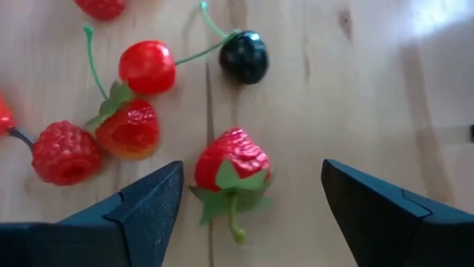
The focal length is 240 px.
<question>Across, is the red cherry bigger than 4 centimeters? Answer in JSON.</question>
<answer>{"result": false}</answer>
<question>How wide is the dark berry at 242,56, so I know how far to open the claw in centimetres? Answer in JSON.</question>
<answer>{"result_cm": 2.2}</answer>
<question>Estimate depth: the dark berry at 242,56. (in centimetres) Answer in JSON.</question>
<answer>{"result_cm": 11.0}</answer>
